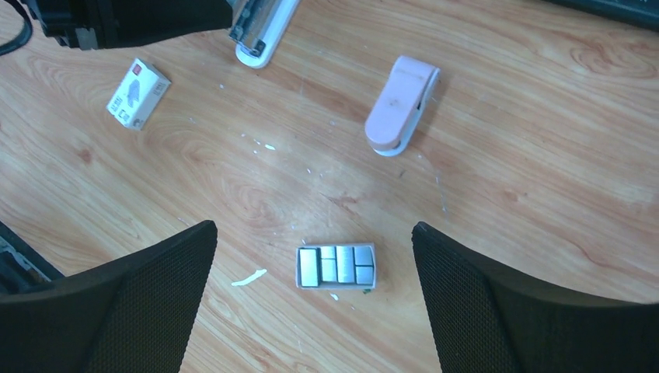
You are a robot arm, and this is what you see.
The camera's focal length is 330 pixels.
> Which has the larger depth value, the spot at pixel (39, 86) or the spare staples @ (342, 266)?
the spot at pixel (39, 86)
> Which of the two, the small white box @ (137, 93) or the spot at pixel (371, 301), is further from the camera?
the small white box @ (137, 93)
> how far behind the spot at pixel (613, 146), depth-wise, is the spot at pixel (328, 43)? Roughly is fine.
5 cm
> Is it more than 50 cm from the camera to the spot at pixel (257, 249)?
no
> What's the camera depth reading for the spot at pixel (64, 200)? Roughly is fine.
33 cm
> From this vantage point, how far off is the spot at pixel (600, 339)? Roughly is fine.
5 cm
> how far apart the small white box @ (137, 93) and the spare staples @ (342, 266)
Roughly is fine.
23 cm
